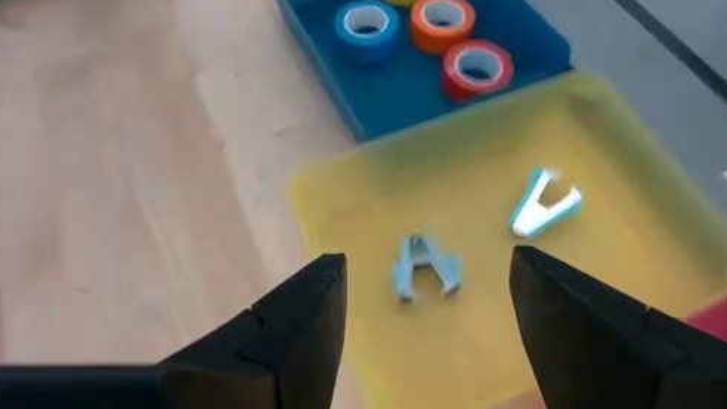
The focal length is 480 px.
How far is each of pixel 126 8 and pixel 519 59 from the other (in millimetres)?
429

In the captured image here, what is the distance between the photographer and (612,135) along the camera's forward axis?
39.2 cm

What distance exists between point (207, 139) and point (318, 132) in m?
0.10

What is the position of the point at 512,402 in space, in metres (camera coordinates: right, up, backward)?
(0.098, -0.130, -0.313)

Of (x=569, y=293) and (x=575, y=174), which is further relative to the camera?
(x=575, y=174)

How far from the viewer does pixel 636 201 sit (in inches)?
14.84

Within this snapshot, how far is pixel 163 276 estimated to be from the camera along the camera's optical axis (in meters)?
0.37

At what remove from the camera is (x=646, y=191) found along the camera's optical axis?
1.236 feet

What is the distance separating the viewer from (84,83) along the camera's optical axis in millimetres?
472

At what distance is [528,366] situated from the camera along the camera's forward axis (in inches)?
12.72

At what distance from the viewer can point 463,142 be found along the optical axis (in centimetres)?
38.2

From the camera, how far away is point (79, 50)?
19.46 inches

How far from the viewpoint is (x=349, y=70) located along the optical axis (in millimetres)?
463

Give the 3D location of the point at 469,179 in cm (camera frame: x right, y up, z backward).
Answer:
(9.0, 2.1, -39.7)

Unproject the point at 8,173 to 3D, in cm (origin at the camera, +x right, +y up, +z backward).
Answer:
(-31.4, 2.8, -42.5)

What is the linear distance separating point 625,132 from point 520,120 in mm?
85

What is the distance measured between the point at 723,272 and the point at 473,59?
0.861 ft

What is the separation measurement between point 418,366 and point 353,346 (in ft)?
0.15

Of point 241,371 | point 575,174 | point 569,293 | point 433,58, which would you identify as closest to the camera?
point 241,371

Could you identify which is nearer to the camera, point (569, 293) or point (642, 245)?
point (569, 293)

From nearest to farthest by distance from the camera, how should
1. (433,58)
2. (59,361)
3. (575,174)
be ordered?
(59,361)
(575,174)
(433,58)

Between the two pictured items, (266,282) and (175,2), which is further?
(175,2)

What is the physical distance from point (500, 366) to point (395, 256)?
4.25 inches
